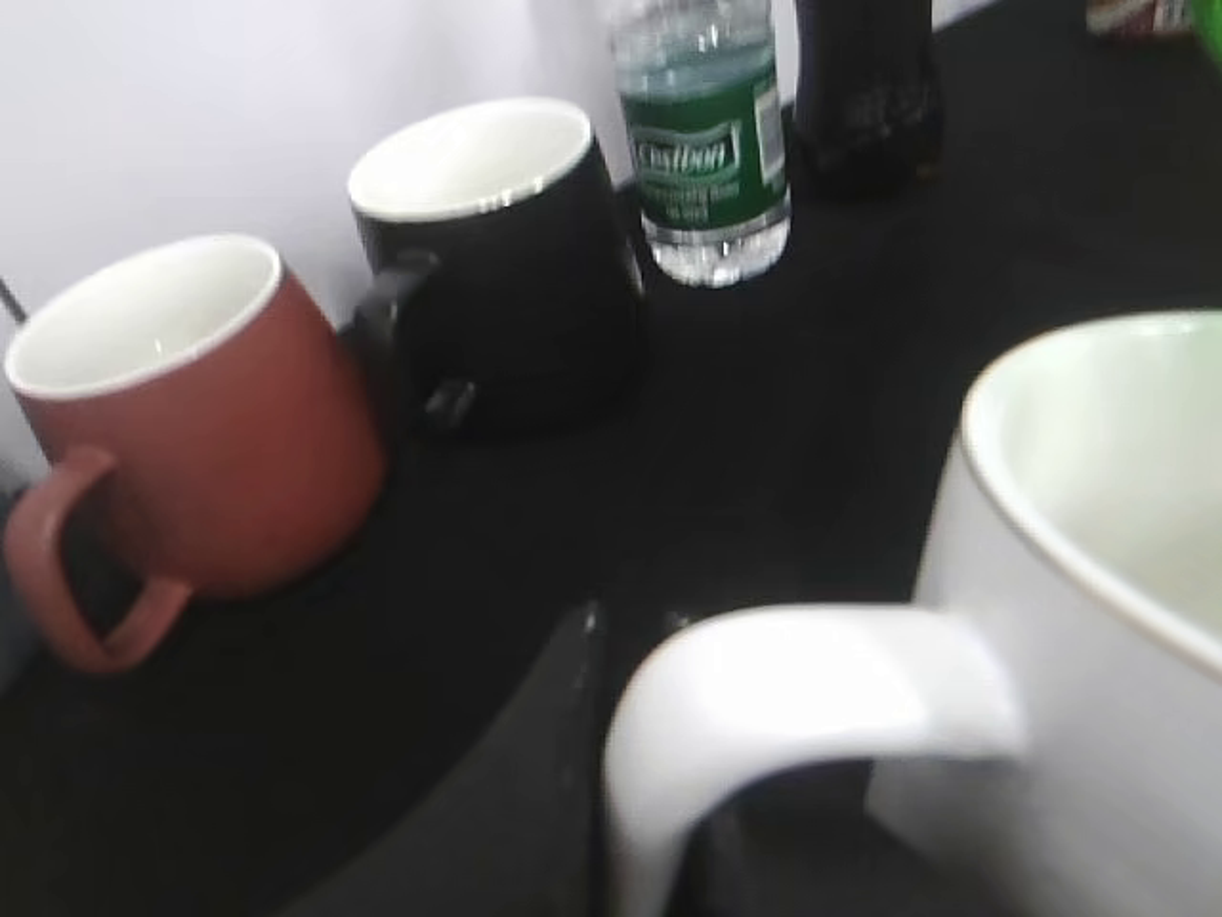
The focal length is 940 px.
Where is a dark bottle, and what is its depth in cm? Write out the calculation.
Pixel: (863, 86)
Edge pixels: (796, 100), (939, 98)
Size in pixels = √((939 - 796)² + (100 - 98)²) = 143 px
True size ≈ 4.9 cm
Depth = focal length × true size / size in pixels = 940 × 4.9 / 143 = 32.2 cm
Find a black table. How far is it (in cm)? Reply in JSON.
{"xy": [764, 440], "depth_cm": 24.8}
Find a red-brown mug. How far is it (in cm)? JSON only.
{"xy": [193, 430], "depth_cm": 21.5}
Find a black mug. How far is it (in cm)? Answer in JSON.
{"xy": [506, 258], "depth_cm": 24.3}
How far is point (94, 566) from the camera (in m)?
0.256
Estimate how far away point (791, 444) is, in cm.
24.5
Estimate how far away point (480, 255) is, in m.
0.240
